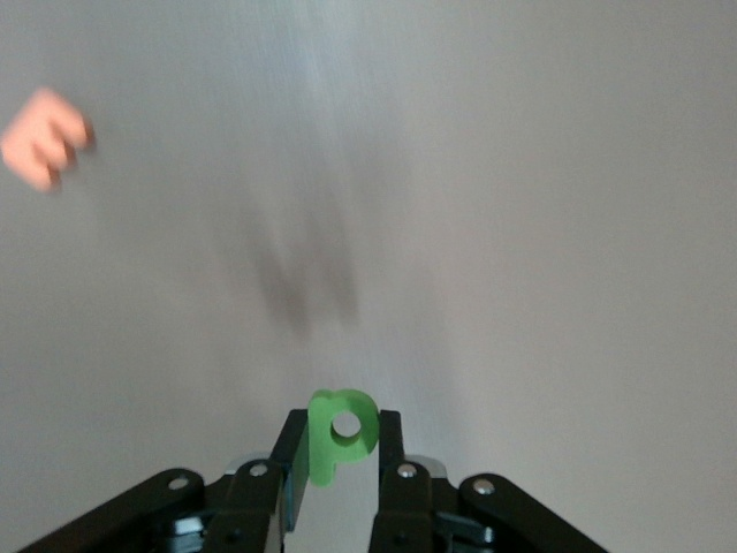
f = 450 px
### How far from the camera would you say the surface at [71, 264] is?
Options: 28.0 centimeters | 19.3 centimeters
19.3 centimeters

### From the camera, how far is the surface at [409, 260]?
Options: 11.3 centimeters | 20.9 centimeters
20.9 centimeters

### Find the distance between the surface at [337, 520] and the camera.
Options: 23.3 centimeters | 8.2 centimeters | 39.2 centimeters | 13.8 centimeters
23.3 centimeters

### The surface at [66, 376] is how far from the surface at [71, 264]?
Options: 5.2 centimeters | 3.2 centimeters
5.2 centimeters

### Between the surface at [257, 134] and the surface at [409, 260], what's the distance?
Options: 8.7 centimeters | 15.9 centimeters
8.7 centimeters

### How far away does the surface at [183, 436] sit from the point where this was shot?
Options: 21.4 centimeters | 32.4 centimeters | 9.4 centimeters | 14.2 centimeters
21.4 centimeters

